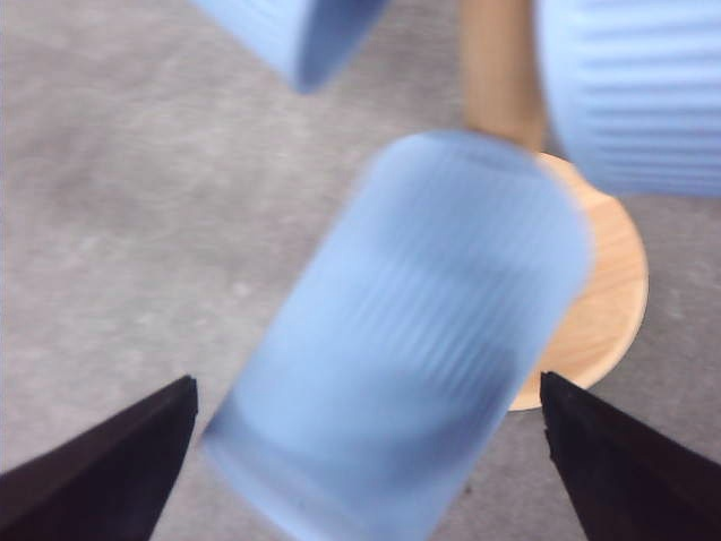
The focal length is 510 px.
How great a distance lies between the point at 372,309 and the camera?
0.117m

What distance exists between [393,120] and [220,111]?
0.128 meters

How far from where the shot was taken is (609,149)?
0.090 m

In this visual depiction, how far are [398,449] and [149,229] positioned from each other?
0.954ft

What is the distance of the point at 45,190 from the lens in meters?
0.381

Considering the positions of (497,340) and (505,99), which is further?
(505,99)

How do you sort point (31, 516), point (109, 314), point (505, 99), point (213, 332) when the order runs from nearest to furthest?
point (31, 516) < point (505, 99) < point (213, 332) < point (109, 314)

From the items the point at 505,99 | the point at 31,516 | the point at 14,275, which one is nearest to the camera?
the point at 31,516

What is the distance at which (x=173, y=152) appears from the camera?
366 mm

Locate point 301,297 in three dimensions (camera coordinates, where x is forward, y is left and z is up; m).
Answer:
(0.129, 0.015, -0.007)

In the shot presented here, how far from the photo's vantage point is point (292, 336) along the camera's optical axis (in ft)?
0.389

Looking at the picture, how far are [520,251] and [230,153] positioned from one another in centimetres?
27.3

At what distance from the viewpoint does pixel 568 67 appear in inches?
3.28

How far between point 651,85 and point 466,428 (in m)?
0.077

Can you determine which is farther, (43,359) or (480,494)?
(43,359)

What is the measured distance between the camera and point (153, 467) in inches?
3.99

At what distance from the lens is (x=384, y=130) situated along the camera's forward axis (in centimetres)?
33.5

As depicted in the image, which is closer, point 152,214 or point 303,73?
point 303,73

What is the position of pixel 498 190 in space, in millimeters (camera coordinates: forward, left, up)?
(134, -36, 21)

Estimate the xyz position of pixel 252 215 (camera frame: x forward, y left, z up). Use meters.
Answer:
(0.333, 0.070, 0.036)

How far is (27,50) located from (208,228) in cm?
27.0

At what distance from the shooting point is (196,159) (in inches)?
14.17

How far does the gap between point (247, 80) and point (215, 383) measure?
0.715 ft
